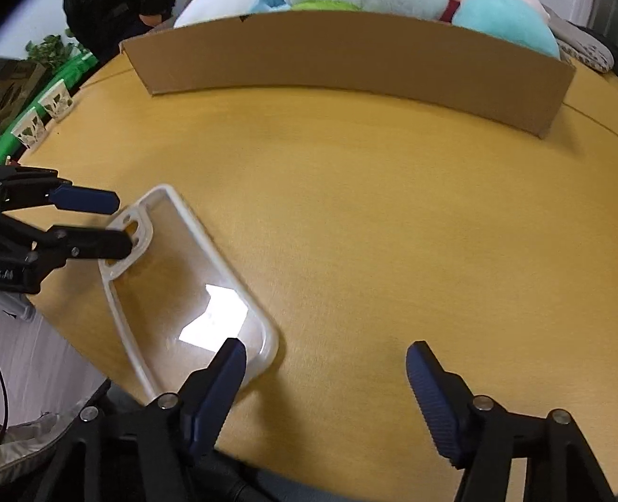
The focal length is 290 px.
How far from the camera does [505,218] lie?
0.149m

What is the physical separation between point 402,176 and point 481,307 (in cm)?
9.2

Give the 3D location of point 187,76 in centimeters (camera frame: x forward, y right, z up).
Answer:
(23.7, -12.4, 17.6)

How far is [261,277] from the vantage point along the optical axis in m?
0.152

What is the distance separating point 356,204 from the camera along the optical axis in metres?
0.166

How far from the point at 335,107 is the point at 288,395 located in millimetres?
203

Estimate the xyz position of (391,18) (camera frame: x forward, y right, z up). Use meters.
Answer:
(0.134, 0.049, 0.147)

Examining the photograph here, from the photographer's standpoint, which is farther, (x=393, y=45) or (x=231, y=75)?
(x=231, y=75)

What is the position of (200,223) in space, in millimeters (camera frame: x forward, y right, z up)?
(168, -66, 17)

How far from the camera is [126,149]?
0.772 ft

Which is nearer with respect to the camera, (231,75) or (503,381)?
(503,381)

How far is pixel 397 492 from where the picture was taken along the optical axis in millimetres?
92

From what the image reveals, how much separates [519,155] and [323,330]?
193 mm

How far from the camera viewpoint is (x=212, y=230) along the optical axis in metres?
0.170

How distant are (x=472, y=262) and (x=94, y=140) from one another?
1.334 feet

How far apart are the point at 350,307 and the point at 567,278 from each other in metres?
0.138

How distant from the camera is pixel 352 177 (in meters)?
0.175

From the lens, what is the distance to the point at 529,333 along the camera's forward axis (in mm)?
116

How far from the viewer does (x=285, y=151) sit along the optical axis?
0.194m

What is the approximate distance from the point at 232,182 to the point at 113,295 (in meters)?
0.109

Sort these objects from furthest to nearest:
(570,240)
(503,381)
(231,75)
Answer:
(231,75) → (570,240) → (503,381)

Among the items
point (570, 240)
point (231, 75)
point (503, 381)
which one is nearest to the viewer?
point (503, 381)
